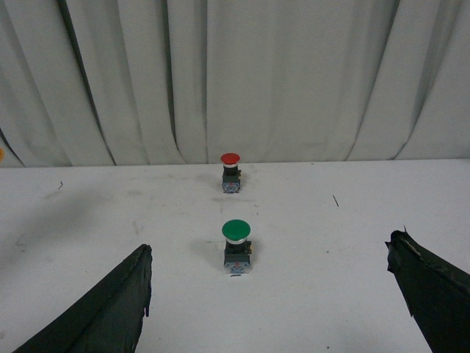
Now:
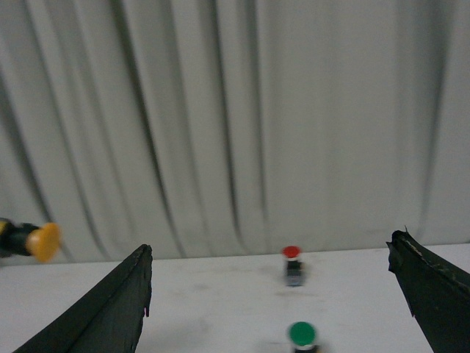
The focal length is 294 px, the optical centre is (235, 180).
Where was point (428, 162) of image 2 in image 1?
[372, 76]
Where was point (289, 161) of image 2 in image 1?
[235, 61]
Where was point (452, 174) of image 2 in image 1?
[390, 91]
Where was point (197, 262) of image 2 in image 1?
[130, 170]
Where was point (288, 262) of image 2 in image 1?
[226, 170]
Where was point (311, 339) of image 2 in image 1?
[244, 234]
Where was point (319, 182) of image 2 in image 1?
[264, 88]
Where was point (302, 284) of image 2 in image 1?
[238, 191]
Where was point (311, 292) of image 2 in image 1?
[247, 198]
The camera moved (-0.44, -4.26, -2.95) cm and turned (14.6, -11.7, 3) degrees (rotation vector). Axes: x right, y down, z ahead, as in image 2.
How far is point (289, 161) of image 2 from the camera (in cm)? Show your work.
In image 1: (235, 61)
Lens distortion: small
Without the rotation = (235, 61) rotated by (-14.6, 11.7, -3) degrees = (290, 139)
Parallax in y = 139 − 161 = -22 px
Pixels from centre = 139 − 180 = -41 px
Depth = (focal length × move down − pixels from centre × move ahead) ÷ parallax = (294 × (-4.26) − (-41) × (-2.95)) ÷ (-22) = (-1252.44 − 120.95) ÷ (-22) = -1373.39 ÷ (-22) = 62.4 cm
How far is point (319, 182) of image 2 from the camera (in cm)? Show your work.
In image 1: (264, 88)
Lens distortion: small
Without the rotation = (264, 88) rotated by (-14.6, 11.7, -3) degrees = (321, 161)
Parallax in y = 161 − 182 = -21 px
Pixels from centre = 161 − 180 = -19 px
Depth = (focal length × move down − pixels from centre × move ahead) ÷ parallax = (294 × (-4.26) − (-19) × (-2.95)) ÷ (-21) = (-1252.44 − 56.05) ÷ (-21) = -1308.49 ÷ (-21) = 62.3 cm
